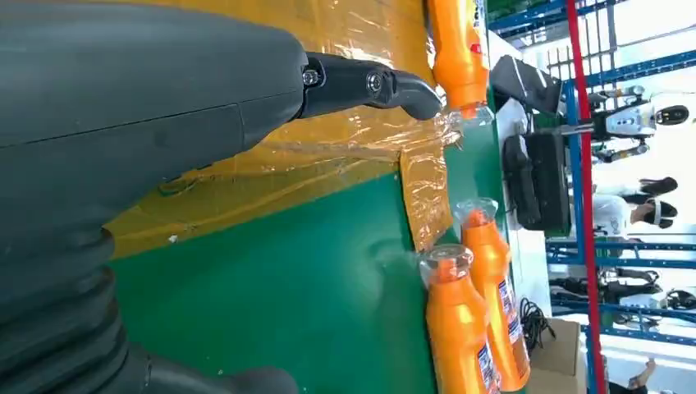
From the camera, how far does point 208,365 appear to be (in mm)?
192

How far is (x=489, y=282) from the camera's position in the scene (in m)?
0.468

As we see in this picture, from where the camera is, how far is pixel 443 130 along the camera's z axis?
492mm

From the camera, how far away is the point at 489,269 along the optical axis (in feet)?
1.539

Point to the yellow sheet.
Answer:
[246, 185]

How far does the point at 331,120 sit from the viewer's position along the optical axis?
29.3 cm
